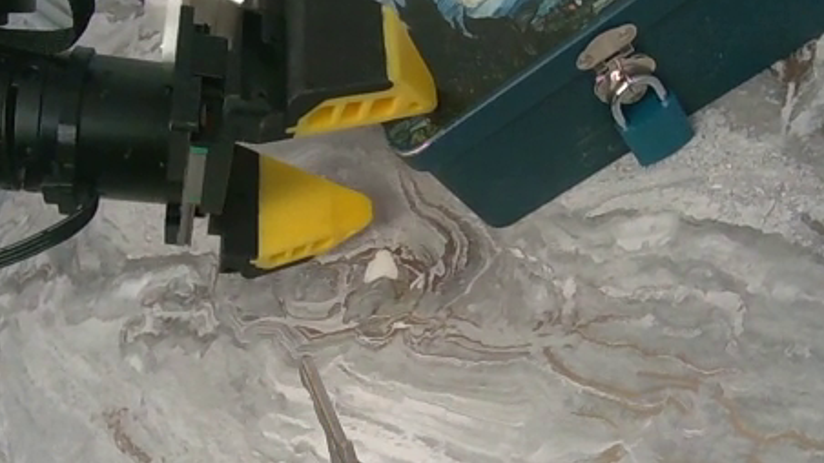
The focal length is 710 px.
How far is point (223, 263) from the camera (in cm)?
33.2
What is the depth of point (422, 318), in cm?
33.7
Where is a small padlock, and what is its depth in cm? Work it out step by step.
Position in the image: (653, 124)
Edges: (622, 134), (675, 99)
Apparent size = √((675 − 622)² + (134 − 99)²) = 64 px
Physical size ≈ 2.3 cm
Depth = focal length × physical size / apparent size = 710 × 2.3 / 64 = 25.5 cm
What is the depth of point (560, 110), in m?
0.271
